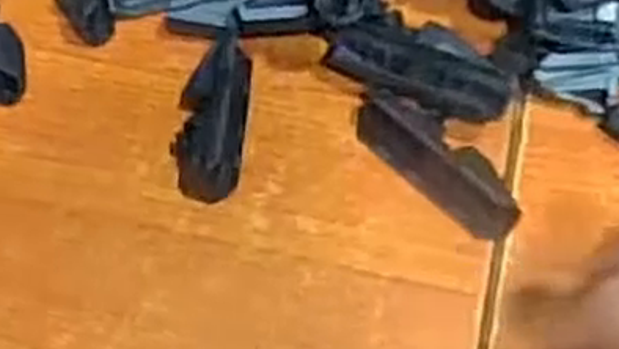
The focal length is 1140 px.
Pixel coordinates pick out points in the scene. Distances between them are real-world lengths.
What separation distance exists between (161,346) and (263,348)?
0.036 m

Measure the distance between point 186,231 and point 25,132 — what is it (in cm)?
8.3

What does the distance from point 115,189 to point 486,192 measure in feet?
0.459

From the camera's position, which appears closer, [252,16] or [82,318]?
[82,318]

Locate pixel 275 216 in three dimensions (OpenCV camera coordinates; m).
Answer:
(-0.013, 0.016, 0.433)

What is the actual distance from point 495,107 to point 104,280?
0.161 m

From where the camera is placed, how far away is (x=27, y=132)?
45.5cm

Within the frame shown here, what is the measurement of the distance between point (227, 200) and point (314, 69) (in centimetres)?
7.1

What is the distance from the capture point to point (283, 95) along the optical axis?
46.4 centimetres

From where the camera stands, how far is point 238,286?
41.6 centimetres

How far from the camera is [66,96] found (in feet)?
1.527

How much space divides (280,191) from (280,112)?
37 mm

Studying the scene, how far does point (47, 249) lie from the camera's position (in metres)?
0.425

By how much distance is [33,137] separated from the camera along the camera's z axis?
454mm

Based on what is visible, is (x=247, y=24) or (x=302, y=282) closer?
(x=302, y=282)

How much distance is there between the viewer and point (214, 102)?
0.444 metres

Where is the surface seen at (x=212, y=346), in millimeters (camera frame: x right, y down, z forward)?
(-34, 60, 402)

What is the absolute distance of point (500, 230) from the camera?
1.407 feet

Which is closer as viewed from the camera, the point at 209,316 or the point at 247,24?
the point at 209,316

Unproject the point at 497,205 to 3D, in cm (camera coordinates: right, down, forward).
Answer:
(6.8, 1.1, 42.6)

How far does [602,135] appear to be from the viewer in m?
0.455
